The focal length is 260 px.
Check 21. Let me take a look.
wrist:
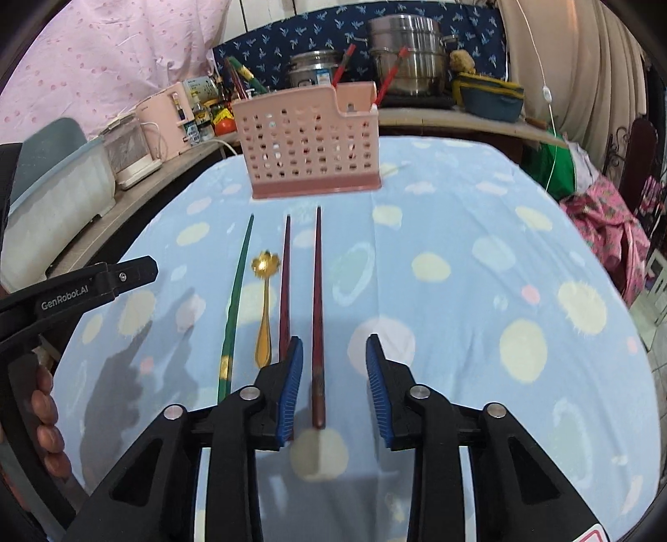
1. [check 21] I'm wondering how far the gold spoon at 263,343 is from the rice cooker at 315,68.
Around 99.6cm.
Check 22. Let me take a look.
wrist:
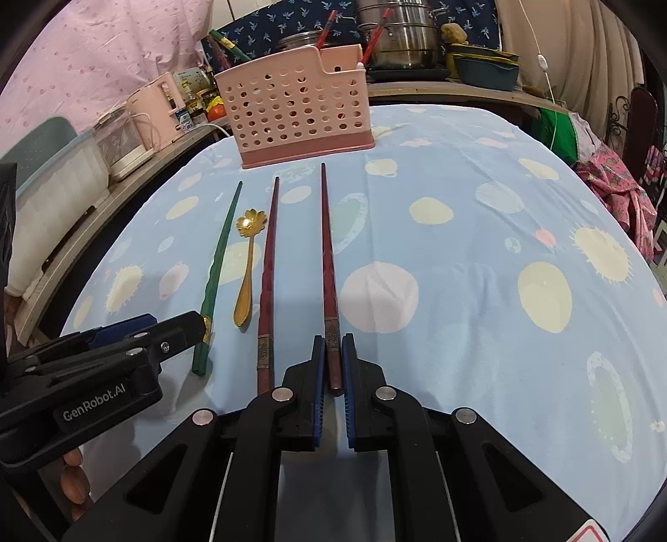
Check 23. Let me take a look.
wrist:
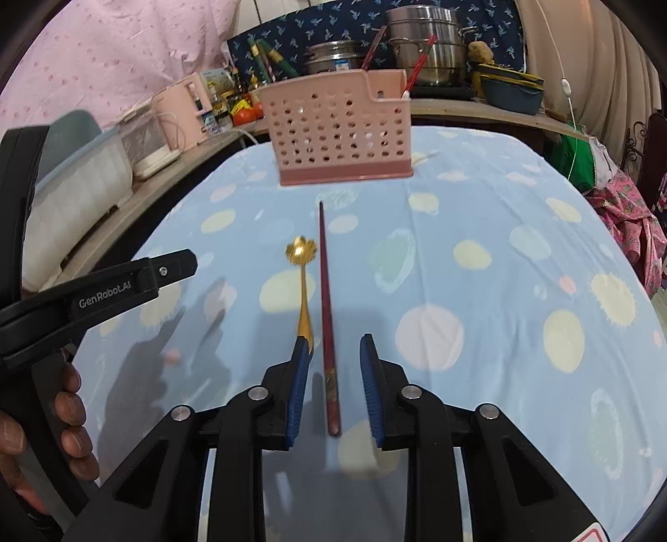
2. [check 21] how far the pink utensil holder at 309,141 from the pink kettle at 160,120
Around 66.0cm.
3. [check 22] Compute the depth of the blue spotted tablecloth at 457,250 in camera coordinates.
Around 15.3cm.
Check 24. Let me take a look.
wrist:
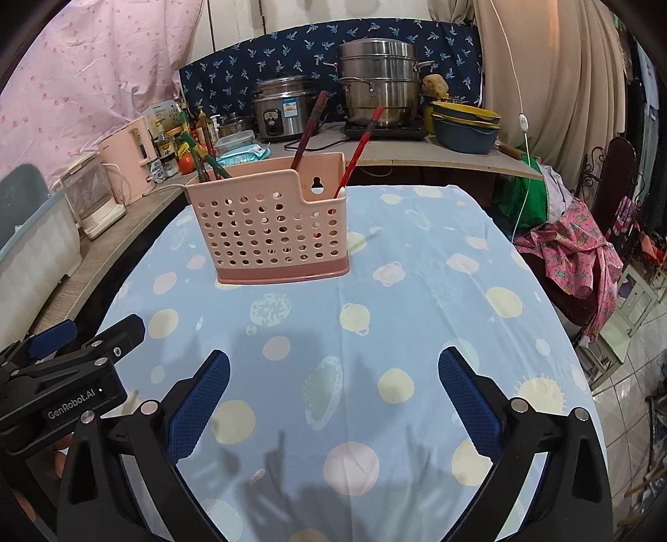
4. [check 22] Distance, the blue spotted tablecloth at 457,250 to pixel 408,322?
Around 6.3cm.
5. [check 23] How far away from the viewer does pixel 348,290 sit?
Around 19.4cm.
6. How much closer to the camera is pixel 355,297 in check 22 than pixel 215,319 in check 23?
5.1cm.
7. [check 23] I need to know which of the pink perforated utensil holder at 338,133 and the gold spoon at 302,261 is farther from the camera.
The pink perforated utensil holder.
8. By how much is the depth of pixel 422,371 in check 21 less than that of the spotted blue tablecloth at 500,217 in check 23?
7.1cm.
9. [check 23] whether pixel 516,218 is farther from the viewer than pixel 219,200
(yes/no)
No.
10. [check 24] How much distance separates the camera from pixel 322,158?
Around 29.0cm.
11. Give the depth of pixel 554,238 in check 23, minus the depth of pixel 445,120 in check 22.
-16.1cm.
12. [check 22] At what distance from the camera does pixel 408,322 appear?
Around 12.9cm.
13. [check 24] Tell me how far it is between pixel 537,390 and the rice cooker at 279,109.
Around 101.1cm.
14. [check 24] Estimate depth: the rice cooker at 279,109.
Around 76.2cm.
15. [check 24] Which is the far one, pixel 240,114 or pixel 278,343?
Pixel 240,114.
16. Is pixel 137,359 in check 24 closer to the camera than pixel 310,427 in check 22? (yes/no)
No.
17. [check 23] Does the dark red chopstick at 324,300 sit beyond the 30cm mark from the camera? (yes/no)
No.
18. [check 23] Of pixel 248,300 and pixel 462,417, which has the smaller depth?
Pixel 462,417.
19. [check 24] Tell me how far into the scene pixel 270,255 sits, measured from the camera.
Around 30.8cm.
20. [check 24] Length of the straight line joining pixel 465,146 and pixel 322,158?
Around 60.4cm.
